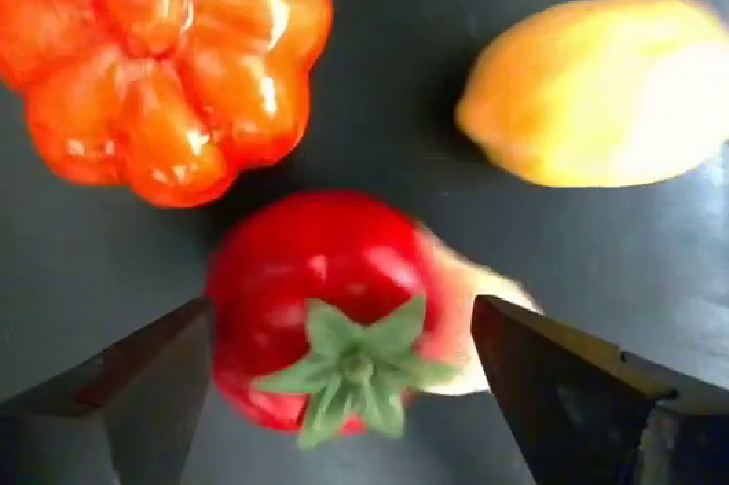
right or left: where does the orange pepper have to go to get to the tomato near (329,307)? right
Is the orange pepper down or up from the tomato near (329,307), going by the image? up
